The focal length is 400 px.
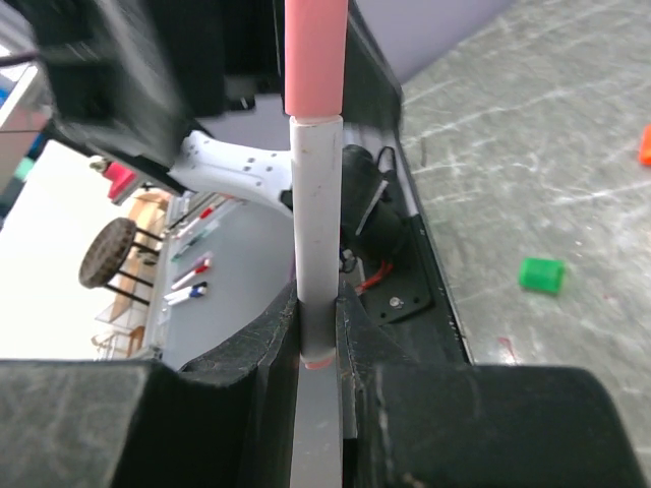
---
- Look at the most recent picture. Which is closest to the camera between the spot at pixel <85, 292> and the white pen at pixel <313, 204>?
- the white pen at pixel <313, 204>
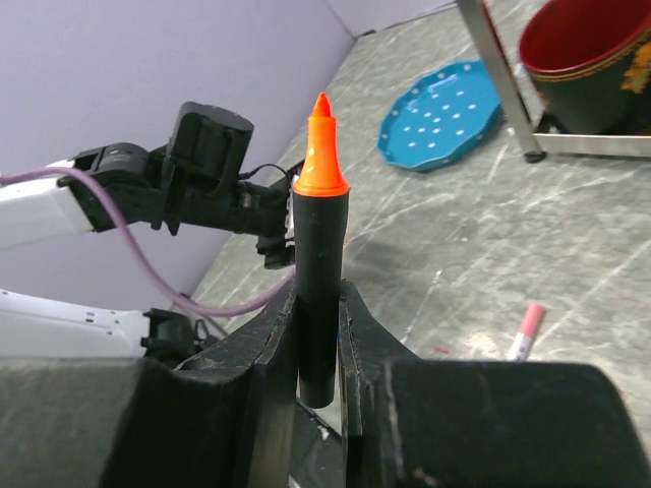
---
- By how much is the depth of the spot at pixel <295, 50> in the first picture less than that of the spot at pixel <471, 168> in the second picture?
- 0.424 metres
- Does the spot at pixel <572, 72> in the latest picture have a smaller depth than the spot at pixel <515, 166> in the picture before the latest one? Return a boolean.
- true
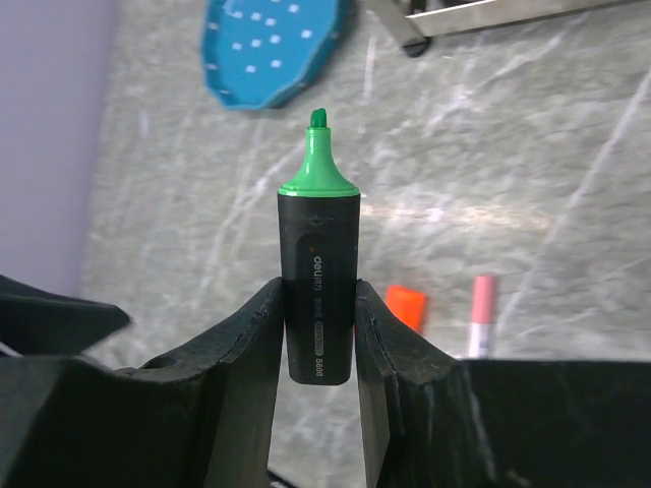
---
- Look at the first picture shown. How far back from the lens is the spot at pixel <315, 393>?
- 0.437 metres
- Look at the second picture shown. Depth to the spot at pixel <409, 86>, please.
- 0.690 metres
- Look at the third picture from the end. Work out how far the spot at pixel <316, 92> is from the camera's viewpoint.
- 0.086 metres
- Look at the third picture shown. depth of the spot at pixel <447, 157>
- 0.288 metres
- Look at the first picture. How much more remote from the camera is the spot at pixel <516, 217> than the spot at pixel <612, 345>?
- 0.094 metres
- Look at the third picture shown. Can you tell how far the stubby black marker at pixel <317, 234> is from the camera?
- 0.128 metres
